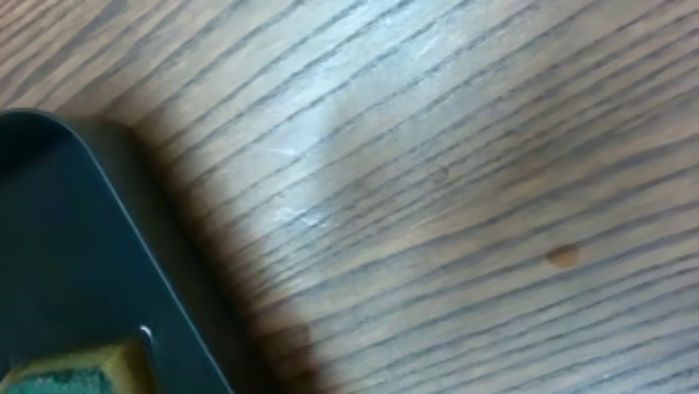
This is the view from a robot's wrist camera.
i need the depth for the point at x=269, y=383
Measure in centimetres.
22.9
Between the point at x=398, y=249 and the point at x=306, y=181, how far is it? Measure in centimetres.
3.9
Could you work out the distance between the point at x=326, y=249 and the point at x=269, y=383? Measure in centimetres.
5.4
What's the spatial distance between the point at x=419, y=277 and the point at x=374, y=220? Measure in centimetres.
2.5
